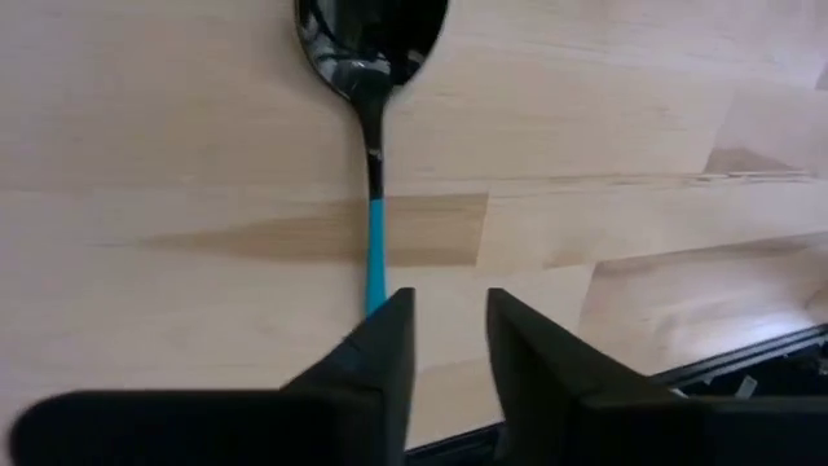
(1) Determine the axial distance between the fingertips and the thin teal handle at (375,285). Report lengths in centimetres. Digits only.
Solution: 5.1
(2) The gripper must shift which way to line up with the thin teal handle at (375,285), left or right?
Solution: left
